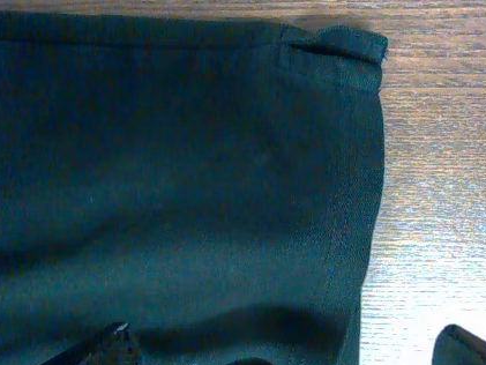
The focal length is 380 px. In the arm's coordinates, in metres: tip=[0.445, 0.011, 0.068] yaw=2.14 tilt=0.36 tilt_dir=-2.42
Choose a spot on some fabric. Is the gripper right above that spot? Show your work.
Fabric: pixel (151, 149)
Going straight down, the gripper lands at: (294, 275)
Offset right in the picture ≈ -0.063 m
Offset up in the picture ≈ 0.055 m
Picture right, in the arm's axes = (cos(yaw), sin(yaw)) = (cos(2.14), sin(2.14)) = (-0.539, 0.842)
Picture up, in the arm's axes = (-sin(yaw), cos(yaw)) = (-0.842, -0.539)
Move = offset right × picture right + offset up × picture up = -0.063 × (-0.539, 0.842) + 0.055 × (-0.842, -0.539) = (-0.012, -0.083) m
Goal = tip + move = (0.445, 0.011) + (-0.012, -0.083) = (0.433, -0.072) m
Distance to move = √((-0.012)² + (-0.083)²) = 0.084 m
Lined up (within 0.02 m)? 0.084 ≥ 0.02, so no
